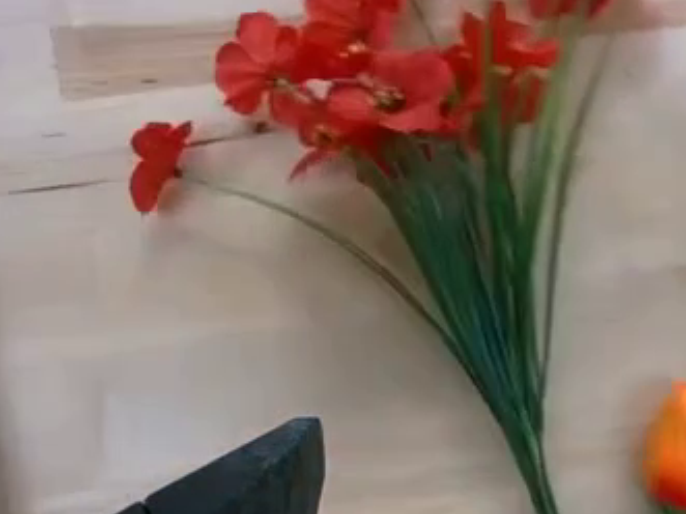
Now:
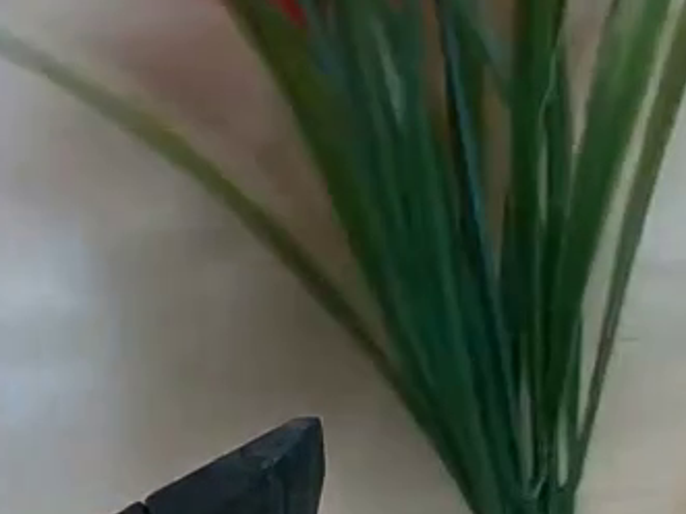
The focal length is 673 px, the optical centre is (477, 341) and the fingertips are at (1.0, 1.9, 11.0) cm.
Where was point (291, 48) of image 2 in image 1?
[396, 197]
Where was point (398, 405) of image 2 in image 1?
[451, 358]
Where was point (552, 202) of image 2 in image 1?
[510, 250]
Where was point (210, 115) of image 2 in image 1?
[358, 227]
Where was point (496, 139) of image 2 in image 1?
[483, 227]
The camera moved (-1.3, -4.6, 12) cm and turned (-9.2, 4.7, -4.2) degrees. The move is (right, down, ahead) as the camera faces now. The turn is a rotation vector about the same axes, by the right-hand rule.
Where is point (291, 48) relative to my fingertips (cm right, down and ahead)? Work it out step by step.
Same point in image 1: (396, 197)
Lens distortion: too large to triangulate
Depth ≈ 10.8 cm
Right of the camera = (x − centre x) × depth / focal length = (291 − 477) × 10.8 / 673 = -3.0 cm
Down from the camera = (y − centre y) × depth / focal length = (48 − 341) × 10.8 / 673 = -4.7 cm
Offset = (right, down, depth) − fingertips = (-3.0, -4.7, 10.8) − (1.0, 1.9, 11.0) = (-4.0, -6.6, -0.2) cm
If I closed now, would that point be between the fingertips? no
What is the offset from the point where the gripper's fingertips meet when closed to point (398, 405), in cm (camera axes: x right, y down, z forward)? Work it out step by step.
Same point in image 1: (451, 358)
Lens distortion: small
Corrected for the turn = (451, 358) rotated by (9.2, -4.7, 4.2) degrees = (398, 245)
Shift in y = 245 − 405 = -160 px
Pixels from centre = 245 − 341 = -96 px
Depth = (focal length × move down − pixels from centre × move ahead) / shift = (673 × (-4.6) − (-96) × 12) / (-160) = (-3095.8 − (-1152)) / (-160) = -1943.8 / (-160) = 12.1 cm
Right of the camera = (x − centre x) × depth / focal length = (398 − 477) × 12.1 / 673 = -1.4 cm
Down from the camera = (y − centre y) × depth / focal length = (405 − 341) × 12.1 / 673 = 1.2 cm
Offset = (right, down, depth) − fingertips = (-1.4, 1.2, 12.1) − (1.0, 1.9, 11.0) = (-2.4, -0.7, 1.1) cm
If I closed now, would that point be between the fingertips? maybe
